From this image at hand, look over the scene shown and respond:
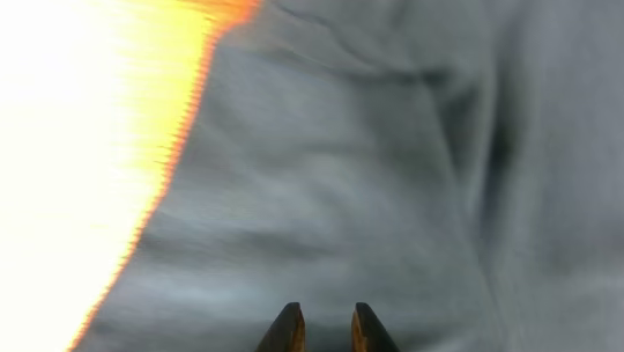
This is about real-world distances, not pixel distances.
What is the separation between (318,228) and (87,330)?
0.308 feet

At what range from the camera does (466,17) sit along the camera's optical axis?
0.13m

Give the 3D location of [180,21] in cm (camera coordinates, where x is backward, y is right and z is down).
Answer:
(-11.8, -4.0, -4.7)

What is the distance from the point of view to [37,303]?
5.31 inches

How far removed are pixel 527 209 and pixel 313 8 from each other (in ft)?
0.40

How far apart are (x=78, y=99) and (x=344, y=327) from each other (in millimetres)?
129

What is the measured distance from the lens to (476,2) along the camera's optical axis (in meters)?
0.13

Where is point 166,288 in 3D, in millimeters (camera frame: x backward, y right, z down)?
(-142, -54, 42)

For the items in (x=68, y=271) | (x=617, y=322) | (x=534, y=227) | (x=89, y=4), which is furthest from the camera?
(x=617, y=322)

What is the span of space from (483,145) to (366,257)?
65 millimetres

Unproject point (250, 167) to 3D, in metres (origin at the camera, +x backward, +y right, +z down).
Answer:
(-0.135, -0.022, -0.003)

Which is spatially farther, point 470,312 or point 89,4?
point 470,312

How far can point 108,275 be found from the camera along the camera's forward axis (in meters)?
0.14

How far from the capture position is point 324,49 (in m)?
0.13

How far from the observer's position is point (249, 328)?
0.15 metres

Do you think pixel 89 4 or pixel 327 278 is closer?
pixel 89 4

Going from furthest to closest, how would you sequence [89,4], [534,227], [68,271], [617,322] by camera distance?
[617,322], [534,227], [68,271], [89,4]

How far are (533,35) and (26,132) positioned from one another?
0.18 meters

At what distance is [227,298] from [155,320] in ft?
0.09

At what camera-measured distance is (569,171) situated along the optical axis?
0.519 feet

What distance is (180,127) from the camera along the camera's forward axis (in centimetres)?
12.7

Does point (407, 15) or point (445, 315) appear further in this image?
point (445, 315)

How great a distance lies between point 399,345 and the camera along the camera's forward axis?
0.538 feet
